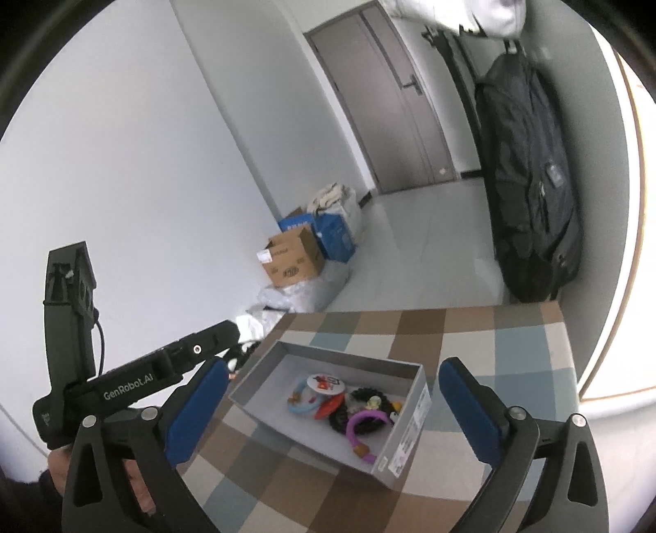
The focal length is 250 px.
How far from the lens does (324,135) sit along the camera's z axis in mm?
1930

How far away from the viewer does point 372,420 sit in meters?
0.221

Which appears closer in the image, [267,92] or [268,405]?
[268,405]

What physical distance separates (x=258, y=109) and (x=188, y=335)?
1.734 metres

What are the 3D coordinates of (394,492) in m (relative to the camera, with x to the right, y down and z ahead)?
(0.050, 0.173, 0.155)

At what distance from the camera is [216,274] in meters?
1.113

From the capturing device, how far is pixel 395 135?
2.074 m

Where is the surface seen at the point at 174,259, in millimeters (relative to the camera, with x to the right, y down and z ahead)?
(-700, -113, 945)

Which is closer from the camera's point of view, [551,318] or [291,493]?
[291,493]

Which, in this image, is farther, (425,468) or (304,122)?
(304,122)

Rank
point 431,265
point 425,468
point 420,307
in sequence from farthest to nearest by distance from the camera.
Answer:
point 431,265
point 420,307
point 425,468

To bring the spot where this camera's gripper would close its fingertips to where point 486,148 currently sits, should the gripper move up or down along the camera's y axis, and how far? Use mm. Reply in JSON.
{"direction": "up", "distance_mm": 304}

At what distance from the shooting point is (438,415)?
7.95 inches

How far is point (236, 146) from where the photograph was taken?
1.182 meters

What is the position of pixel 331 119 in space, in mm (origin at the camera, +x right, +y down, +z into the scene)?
(-28, -1569, 2030)

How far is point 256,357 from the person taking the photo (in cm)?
39.1

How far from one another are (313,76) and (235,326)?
8.641 ft

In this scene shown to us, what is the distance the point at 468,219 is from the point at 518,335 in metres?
1.405

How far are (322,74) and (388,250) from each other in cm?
195.8

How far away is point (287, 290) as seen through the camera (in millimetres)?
1239

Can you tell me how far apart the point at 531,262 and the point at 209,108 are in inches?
60.67

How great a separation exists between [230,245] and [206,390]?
47.87 inches

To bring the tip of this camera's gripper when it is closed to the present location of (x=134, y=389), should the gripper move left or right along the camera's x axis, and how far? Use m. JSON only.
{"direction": "left", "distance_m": 0.104}

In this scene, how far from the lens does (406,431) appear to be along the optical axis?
0.169 meters

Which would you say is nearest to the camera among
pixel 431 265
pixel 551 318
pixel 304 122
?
pixel 551 318

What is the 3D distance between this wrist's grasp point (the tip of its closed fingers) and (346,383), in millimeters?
167

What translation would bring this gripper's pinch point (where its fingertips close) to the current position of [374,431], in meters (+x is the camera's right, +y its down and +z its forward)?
(0.038, 0.104, 0.084)
